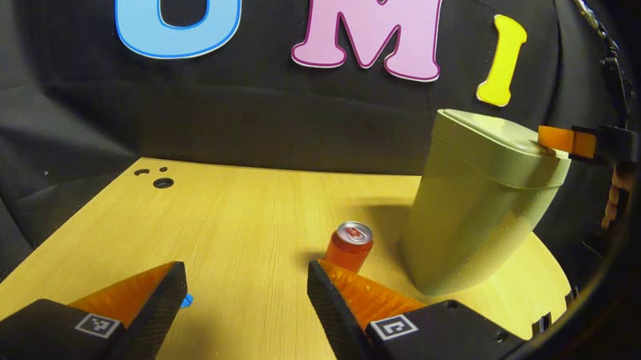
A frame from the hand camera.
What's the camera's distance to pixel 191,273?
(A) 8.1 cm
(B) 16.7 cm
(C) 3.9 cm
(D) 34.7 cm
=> D
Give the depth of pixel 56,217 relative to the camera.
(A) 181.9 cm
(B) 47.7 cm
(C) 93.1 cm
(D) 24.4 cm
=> B
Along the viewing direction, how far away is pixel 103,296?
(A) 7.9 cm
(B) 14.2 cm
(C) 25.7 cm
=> A
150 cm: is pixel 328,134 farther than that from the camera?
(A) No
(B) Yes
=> A
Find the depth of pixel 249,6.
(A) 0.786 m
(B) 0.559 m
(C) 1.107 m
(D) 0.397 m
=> D
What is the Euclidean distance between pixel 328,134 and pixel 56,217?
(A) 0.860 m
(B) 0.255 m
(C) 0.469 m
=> A
